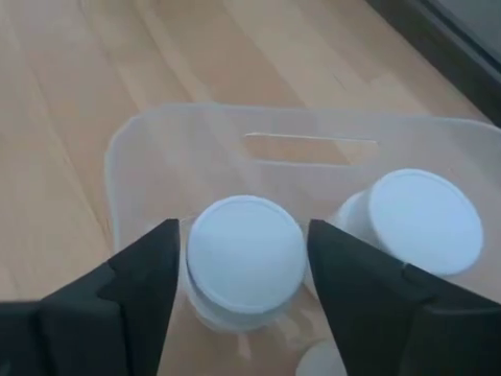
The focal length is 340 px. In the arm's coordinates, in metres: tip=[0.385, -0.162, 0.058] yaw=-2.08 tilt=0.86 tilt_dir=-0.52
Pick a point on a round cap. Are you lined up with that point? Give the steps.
Round cap: pixel (246, 244)
Spot straight below the gripper: (244, 246)
Offset right in the picture: about -0.001 m
Offset up in the picture: about -0.003 m
Picture right, in the arm's axes = (cos(yaw), sin(yaw)) = (cos(-2.08), sin(-2.08)) = (-0.487, -0.873)
Picture up, in the arm's axes = (-sin(yaw), cos(yaw)) = (0.873, -0.487)
Move = offset right * picture right + offset up * picture up = -0.001 * (-0.487, -0.873) + (-0.003) * (0.873, -0.487) = (-0.002, 0.002) m
Goal = tip + move = (0.385, -0.162) + (-0.002, 0.002) = (0.383, -0.160) m
Length of the move = sqrt((-0.002)^2 + 0.002^2) = 0.003 m
Lined up (within 0.02 m)? 0.003 < 0.02, so yes
